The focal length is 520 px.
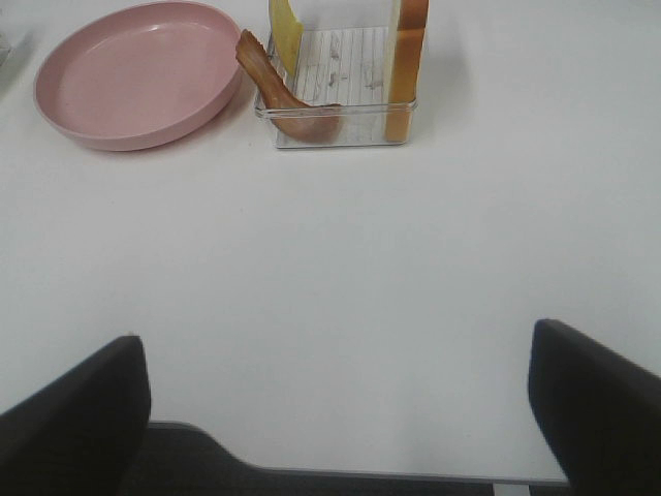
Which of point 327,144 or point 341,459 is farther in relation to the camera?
point 327,144

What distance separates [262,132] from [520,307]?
0.266m

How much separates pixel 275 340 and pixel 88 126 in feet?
0.954

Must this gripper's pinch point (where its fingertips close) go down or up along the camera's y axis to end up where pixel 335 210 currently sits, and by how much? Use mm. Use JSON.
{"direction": "up", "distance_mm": 46}

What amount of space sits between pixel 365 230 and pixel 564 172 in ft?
0.539

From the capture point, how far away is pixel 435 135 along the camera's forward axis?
0.446 m

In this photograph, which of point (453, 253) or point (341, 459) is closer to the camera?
point (341, 459)

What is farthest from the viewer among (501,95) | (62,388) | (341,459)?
(501,95)

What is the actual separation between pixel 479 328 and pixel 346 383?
3.76 inches

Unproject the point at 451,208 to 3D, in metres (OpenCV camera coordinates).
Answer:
(0.094, -0.016, 0.402)

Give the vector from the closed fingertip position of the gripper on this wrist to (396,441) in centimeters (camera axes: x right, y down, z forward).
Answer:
(3.9, 9.6, 19.1)

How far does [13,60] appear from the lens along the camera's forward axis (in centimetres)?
58.4

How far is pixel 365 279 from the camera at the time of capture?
374mm

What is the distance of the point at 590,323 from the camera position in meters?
0.338

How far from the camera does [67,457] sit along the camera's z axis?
8.7cm

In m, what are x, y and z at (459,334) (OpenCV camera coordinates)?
(0.085, 0.070, 0.344)

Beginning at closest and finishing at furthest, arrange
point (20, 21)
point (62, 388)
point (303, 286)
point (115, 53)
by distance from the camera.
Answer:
point (62, 388), point (303, 286), point (115, 53), point (20, 21)

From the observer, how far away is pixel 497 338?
33.9cm

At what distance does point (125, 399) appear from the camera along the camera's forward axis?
107mm

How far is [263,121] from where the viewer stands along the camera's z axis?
16.75 inches

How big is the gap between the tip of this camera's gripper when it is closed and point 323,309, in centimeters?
24.5

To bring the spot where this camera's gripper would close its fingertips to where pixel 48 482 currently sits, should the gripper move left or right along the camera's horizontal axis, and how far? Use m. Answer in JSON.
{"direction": "left", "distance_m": 0.044}

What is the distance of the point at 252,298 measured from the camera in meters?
0.375

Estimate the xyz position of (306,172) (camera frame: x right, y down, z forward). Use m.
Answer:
(-0.021, -0.049, 0.439)

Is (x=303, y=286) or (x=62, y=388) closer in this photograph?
(x=62, y=388)

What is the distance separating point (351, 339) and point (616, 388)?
0.268 metres

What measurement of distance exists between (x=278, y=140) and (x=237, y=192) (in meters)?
0.059
